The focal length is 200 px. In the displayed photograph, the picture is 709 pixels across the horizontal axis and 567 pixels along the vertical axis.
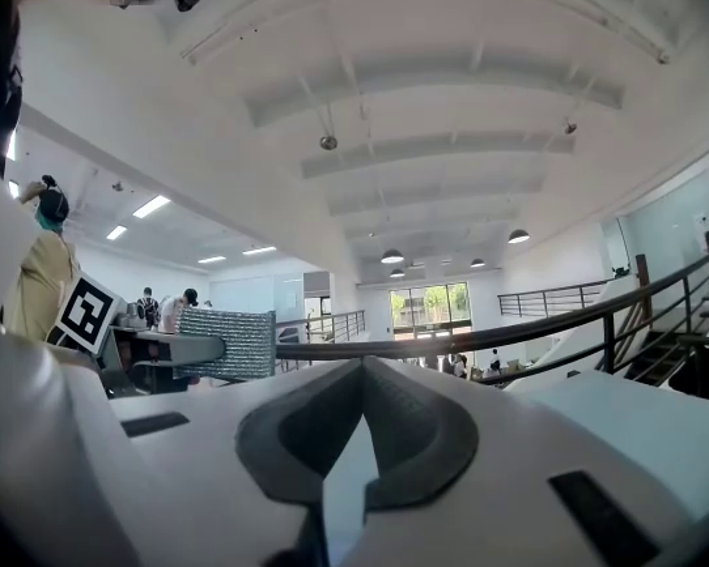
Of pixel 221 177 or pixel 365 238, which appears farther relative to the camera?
pixel 365 238

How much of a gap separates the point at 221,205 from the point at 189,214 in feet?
10.89

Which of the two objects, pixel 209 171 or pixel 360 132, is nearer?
pixel 209 171

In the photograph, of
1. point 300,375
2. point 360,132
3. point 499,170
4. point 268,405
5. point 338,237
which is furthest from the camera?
point 338,237

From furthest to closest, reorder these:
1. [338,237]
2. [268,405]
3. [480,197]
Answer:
[338,237] > [480,197] > [268,405]

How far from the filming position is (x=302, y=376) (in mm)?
87

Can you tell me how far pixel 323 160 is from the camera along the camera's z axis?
10.442ft

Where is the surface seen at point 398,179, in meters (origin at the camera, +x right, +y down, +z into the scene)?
(0.933, -2.215, 3.798)

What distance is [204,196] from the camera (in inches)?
64.84

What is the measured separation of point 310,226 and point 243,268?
3.58 metres

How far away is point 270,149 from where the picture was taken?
100.35 inches

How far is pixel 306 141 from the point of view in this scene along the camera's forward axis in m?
2.71

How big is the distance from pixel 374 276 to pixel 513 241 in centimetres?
450.7

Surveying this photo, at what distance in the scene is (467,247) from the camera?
6291 mm

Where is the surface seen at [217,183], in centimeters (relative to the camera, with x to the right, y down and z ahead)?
(-153.7, -107.0, 178.2)

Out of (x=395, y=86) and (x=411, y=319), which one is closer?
(x=395, y=86)

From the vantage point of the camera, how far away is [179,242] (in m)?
4.64

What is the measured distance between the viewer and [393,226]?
5393 mm

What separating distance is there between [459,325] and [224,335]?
7.33m

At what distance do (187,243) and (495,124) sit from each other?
317.03 inches

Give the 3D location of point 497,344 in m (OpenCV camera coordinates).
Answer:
(0.651, 0.295, 0.775)

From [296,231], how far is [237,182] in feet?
4.90

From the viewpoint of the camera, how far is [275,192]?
2811mm
